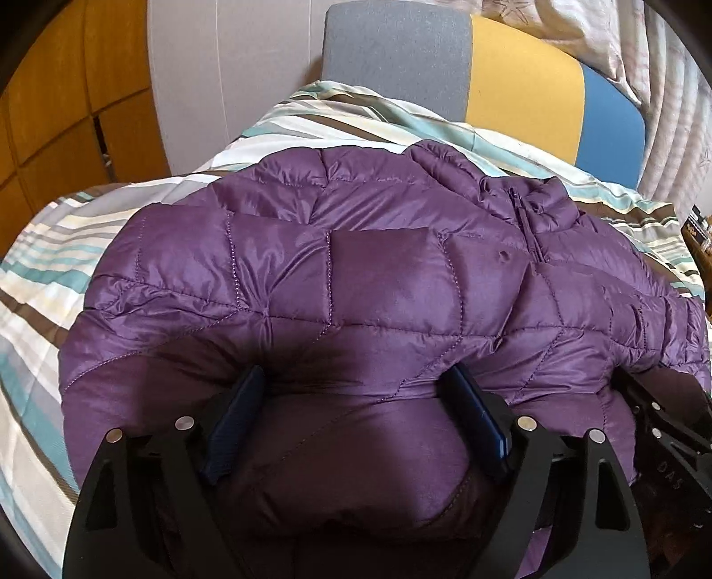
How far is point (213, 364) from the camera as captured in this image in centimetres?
10.4

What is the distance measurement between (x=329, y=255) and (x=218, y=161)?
0.28m

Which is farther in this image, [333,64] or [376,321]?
[333,64]

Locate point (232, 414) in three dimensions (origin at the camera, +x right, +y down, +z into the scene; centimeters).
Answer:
(-4.1, 3.9, 7.9)

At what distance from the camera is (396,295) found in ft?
0.34

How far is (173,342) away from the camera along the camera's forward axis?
10.2cm

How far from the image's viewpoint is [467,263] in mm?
110

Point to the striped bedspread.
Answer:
(54, 267)

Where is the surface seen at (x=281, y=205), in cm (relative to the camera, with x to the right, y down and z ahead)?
(-4.2, -5.2, 14.6)

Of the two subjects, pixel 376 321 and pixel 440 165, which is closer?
pixel 376 321

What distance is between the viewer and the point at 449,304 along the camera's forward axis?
104mm

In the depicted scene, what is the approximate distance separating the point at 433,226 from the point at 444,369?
0.291ft

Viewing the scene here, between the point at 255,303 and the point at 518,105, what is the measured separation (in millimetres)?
791

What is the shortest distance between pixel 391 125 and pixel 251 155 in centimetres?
26.5

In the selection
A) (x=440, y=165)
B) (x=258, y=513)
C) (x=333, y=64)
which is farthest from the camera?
(x=333, y=64)

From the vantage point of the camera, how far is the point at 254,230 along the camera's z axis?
0.13 metres

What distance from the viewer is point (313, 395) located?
0.10 m

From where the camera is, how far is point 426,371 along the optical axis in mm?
103

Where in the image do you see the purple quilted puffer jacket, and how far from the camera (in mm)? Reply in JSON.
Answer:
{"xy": [392, 276], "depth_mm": 107}
